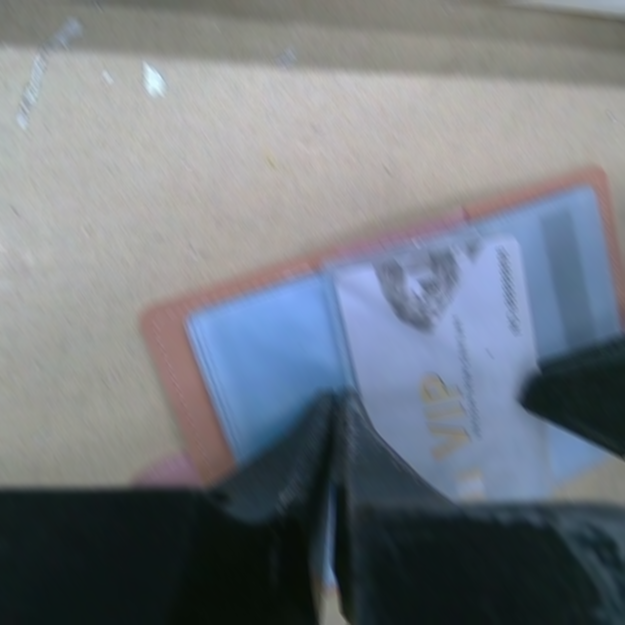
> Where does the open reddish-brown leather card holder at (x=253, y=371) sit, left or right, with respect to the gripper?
left
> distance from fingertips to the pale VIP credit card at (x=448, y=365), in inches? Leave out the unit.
1.6
